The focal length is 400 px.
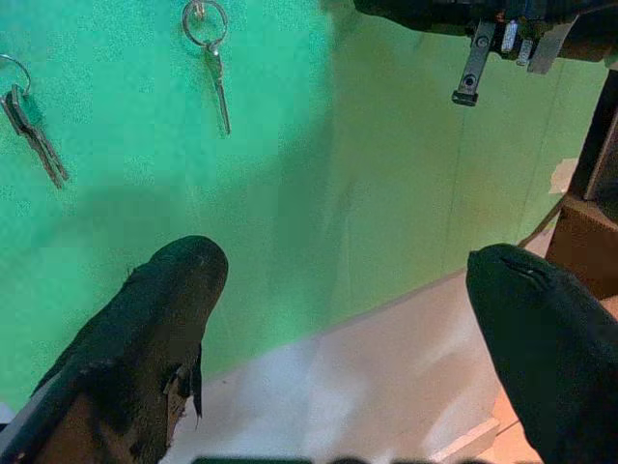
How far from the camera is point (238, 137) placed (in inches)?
10.32

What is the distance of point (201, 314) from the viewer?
0.279 feet

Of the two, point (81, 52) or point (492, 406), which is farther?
point (492, 406)

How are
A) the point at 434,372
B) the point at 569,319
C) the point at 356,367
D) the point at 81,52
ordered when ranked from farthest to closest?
the point at 434,372, the point at 356,367, the point at 81,52, the point at 569,319

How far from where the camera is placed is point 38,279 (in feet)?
0.814

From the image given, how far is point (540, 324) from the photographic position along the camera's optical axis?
0.232 feet

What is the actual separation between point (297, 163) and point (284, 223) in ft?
0.164

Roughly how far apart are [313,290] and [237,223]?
10.9 cm

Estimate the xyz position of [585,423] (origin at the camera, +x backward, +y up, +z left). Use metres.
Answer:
(-0.060, -0.030, -0.042)

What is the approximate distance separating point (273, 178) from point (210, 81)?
80 mm

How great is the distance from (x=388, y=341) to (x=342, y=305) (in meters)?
0.110

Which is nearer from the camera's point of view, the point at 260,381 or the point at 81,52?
the point at 81,52

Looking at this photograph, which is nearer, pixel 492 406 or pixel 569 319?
pixel 569 319

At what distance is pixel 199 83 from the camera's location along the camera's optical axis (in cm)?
23.5

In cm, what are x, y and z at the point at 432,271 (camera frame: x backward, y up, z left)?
(-43.4, -4.4, -13.2)

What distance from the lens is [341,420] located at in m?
0.510

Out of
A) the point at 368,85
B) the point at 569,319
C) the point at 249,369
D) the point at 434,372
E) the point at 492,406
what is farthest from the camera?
the point at 492,406

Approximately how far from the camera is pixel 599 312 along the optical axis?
66mm

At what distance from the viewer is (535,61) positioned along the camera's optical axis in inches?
7.06

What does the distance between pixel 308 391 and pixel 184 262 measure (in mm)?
403

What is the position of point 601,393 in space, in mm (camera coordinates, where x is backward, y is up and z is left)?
(-58, -24, -43)

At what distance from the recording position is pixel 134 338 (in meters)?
0.061

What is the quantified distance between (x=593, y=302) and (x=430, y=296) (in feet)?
1.331
